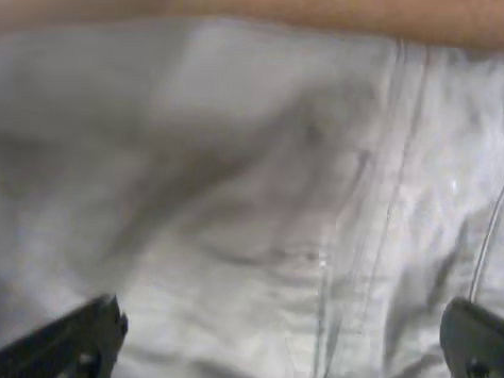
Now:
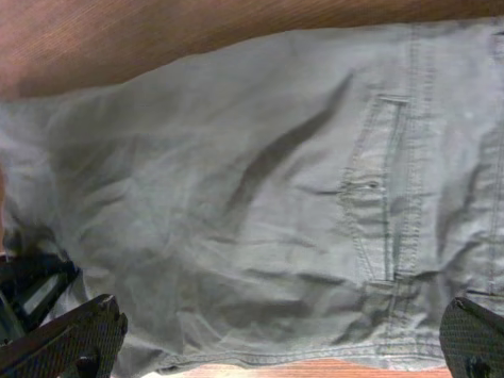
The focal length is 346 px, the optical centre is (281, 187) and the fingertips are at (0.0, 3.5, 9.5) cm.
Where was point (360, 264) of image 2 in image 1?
[279, 364]
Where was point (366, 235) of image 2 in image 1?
[292, 328]
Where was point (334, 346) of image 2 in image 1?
out of view
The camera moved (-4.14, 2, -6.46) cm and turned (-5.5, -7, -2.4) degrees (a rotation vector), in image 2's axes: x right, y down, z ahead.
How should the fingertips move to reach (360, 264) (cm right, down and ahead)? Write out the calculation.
In image 1: (279, 364)
Lens distortion: small
With the camera's turn undone = (279, 364) rotated by (5.5, 7, 2.4) degrees = (314, 325)
Disparity in y = 325 - 264 = 61 px
Pixels from centre = 325 - 187 = 138 px
Depth = (focal length * move down - pixels from centre * move ahead) / disparity = (346 * 2 - 138 * (-6.46)) / 61 = (692 - (-891.48)) / 61 = 1583.48 / 61 = 26.0 cm
Right of the camera = (x - centre x) * depth / focal length = (360 - 281) * 26.0 / 346 = 5.9 cm
Down from the camera = (y - centre y) * depth / focal length = (264 - 187) * 26.0 / 346 = 5.8 cm
From the fingertips = (right, down, depth) - fingertips = (5.9, 5.8, 26.0) - (0.0, 3.5, 9.5) = (5.9, 2.3, 16.5) cm
Between the fingers? no
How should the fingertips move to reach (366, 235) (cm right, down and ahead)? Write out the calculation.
In image 1: (292, 328)
Lens distortion: small
With the camera's turn undone = (292, 328) rotated by (5.5, 7, 2.4) degrees = (328, 293)
Disparity in y = 293 - 235 = 58 px
Pixels from centre = 293 - 187 = 106 px
Depth = (focal length * move down - pixels from centre * move ahead) / disparity = (346 * 2 - 106 * (-6.46)) / 58 = (692 - (-684.76)) / 58 = 1376.76 / 58 = 23.7 cm
Right of the camera = (x - centre x) * depth / focal length = (366 - 281) * 23.7 / 346 = 5.8 cm
Down from the camera = (y - centre y) * depth / focal length = (235 - 187) * 23.7 / 346 = 3.3 cm
From the fingertips = (right, down, depth) - fingertips = (5.8, 3.3, 23.7) - (0.0, 3.5, 9.5) = (5.8, -0.2, 14.2) cm
Between the fingers? no
